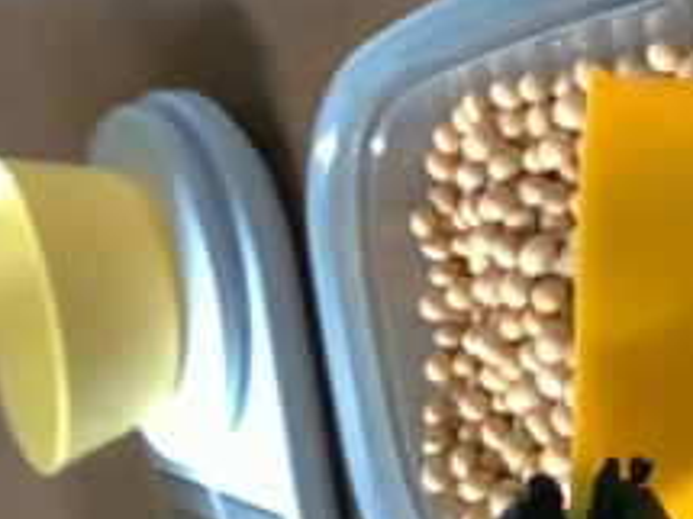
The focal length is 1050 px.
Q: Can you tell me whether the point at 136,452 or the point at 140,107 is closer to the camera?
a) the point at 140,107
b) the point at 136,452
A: a
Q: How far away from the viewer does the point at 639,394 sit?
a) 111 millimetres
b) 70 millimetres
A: a
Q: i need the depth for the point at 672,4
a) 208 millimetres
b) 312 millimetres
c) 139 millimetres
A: c
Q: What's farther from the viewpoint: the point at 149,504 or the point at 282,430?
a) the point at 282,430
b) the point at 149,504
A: b
